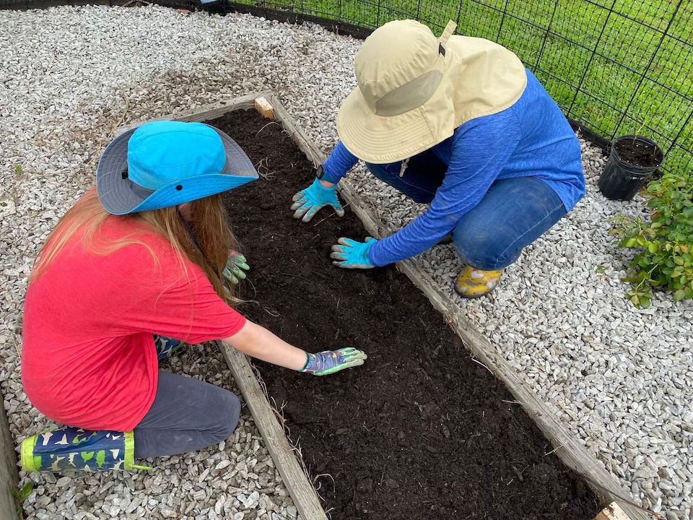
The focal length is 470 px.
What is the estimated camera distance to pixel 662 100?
3.67 meters

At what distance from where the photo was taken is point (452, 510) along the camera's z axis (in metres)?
1.78

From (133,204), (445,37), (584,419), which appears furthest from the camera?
(584,419)

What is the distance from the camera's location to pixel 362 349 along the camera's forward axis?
2.16 m

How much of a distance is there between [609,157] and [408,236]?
5.73 ft

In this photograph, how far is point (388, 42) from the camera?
4.91 ft

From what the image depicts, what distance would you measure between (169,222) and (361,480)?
1210 mm

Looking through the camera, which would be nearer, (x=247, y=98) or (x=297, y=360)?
(x=297, y=360)

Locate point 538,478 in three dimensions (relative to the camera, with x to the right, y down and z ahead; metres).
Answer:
(0.75, 0.85, 1.83)

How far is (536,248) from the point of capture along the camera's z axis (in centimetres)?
270

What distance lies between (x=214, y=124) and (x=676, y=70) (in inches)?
158

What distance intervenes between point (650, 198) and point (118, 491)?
3251 mm

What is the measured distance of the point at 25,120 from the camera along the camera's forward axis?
339cm

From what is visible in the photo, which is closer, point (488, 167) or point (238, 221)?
point (488, 167)

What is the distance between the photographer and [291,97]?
3.61 m

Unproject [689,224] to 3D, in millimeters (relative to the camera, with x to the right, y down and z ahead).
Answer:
(1745, -178, 2395)

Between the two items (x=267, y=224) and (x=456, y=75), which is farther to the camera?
(x=267, y=224)

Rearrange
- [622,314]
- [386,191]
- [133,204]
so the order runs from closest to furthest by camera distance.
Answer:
[133,204], [622,314], [386,191]

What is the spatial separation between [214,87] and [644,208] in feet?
10.3

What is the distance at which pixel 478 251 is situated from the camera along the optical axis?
2164 millimetres

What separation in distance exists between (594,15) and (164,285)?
16.1 ft

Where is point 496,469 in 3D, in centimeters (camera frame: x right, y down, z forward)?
(59, 83, 187)

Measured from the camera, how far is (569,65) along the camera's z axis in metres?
4.03
